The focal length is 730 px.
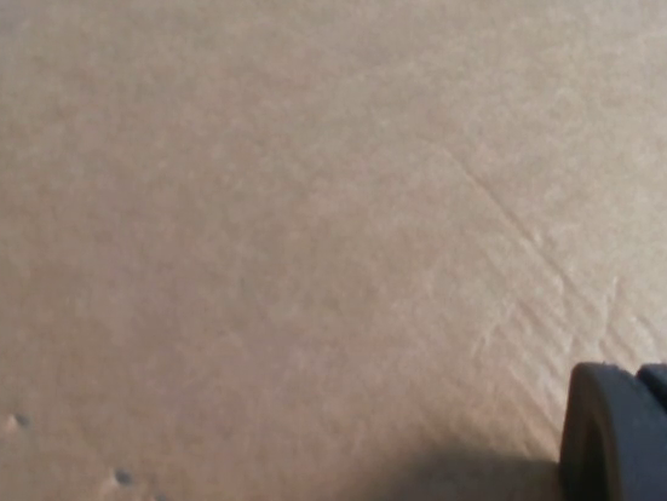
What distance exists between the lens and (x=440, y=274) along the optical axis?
0.484 feet

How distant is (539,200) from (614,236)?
0.059 ft

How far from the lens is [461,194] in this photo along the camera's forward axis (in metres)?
0.16

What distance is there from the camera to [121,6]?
0.569 feet

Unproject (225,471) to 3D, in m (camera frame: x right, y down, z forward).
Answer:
(-0.017, 0.036, 0.119)

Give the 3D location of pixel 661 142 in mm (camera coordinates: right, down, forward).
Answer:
(80, -26, 180)

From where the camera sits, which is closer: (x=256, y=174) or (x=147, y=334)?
(x=147, y=334)

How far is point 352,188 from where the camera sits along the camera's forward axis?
156 mm

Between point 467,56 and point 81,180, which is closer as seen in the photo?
point 81,180

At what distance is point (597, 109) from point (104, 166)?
0.12 meters

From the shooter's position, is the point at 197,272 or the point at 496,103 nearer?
the point at 197,272

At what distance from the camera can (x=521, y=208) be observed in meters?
0.16

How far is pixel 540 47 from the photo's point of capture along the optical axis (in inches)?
7.56

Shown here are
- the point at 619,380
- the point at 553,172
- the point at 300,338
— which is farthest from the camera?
the point at 553,172

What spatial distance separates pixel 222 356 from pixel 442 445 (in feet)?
0.14

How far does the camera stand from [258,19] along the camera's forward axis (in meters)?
0.18

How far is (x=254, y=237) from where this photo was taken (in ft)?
0.47

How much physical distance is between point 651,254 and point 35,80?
137 mm

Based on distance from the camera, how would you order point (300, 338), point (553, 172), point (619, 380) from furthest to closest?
1. point (553, 172)
2. point (300, 338)
3. point (619, 380)

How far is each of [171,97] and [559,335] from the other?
0.10 metres

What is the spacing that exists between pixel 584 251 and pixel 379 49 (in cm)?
6.9

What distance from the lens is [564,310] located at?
148 mm

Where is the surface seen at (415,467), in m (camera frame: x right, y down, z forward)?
(0.014, 0.037, 0.125)
